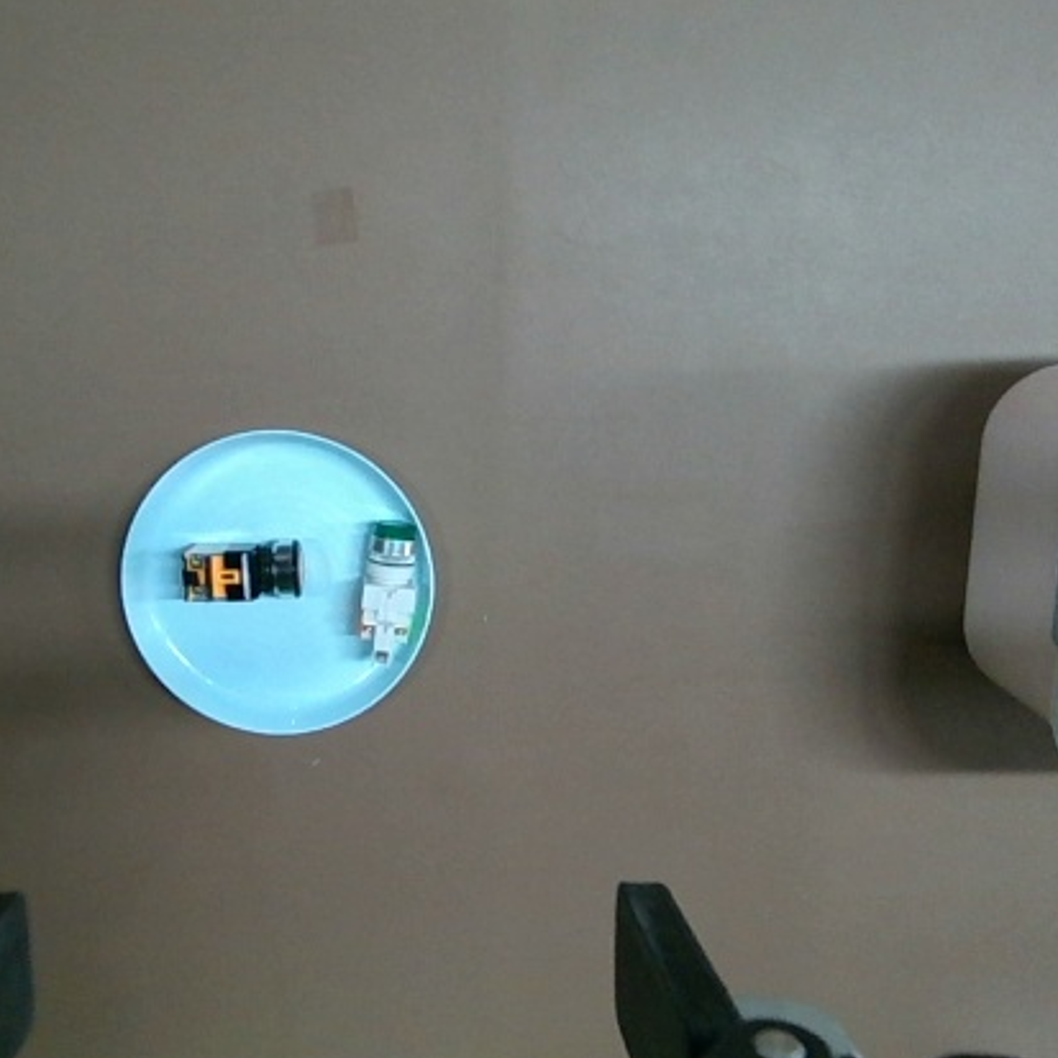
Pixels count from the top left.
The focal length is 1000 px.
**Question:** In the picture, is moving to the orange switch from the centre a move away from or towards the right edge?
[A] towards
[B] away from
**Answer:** B

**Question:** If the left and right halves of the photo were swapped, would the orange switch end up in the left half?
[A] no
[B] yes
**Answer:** A

